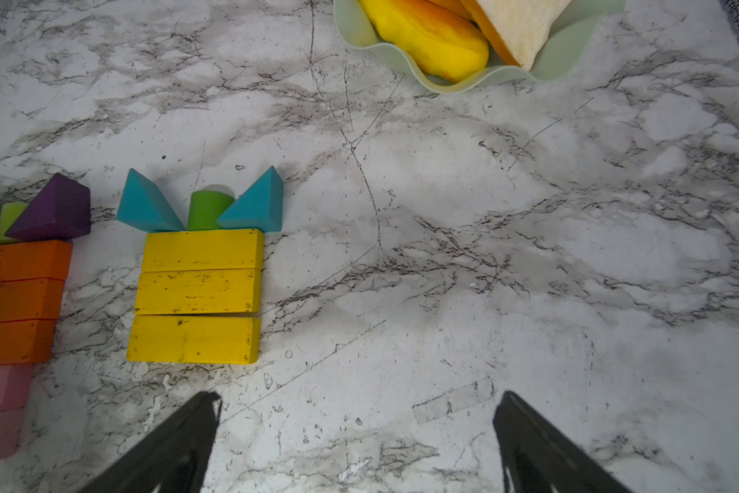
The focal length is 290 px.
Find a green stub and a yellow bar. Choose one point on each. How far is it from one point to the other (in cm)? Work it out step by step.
Green stub: at (210, 203), depth ≈ 23.5 cm
Yellow bar: at (167, 338), depth ≈ 21.0 cm
Difference across the image ≈ 9.6 cm
Depth difference = 23.5 − 21.0 = 2.5 cm
Distance = √(difference across the image² + depth difference²) = √(9.6² + 2.5²) = 9.9 cm
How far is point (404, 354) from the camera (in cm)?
21.2
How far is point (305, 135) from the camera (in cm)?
26.6
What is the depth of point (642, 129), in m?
0.244
